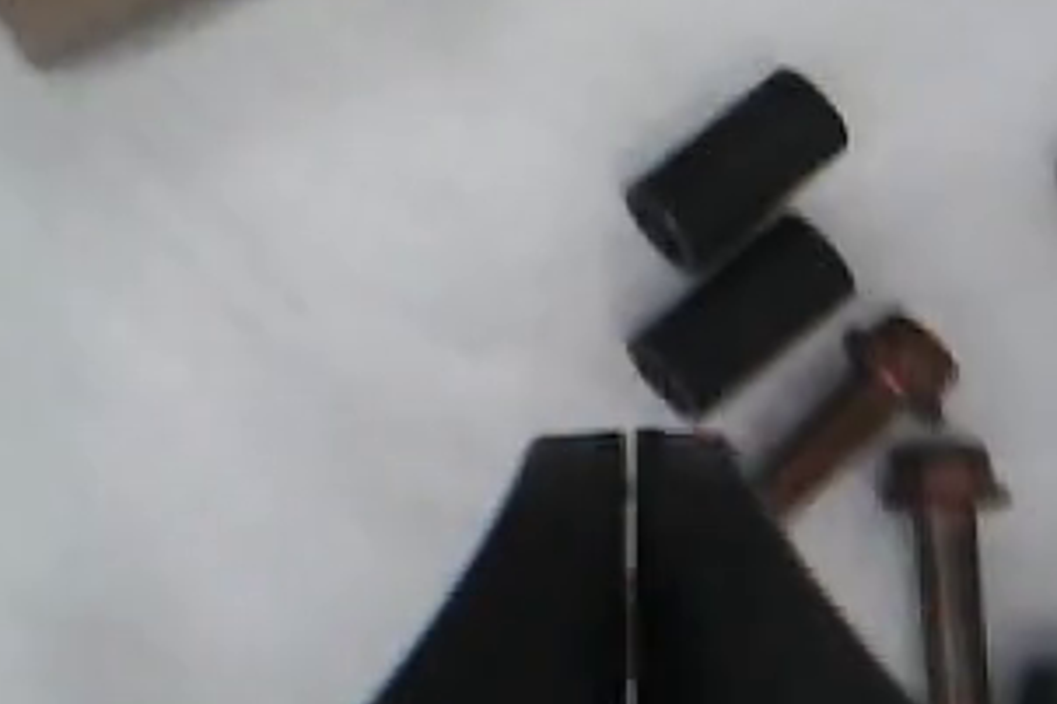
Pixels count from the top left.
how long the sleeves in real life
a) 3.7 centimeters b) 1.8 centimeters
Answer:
a
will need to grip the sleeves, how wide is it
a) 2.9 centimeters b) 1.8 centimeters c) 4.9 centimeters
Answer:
b
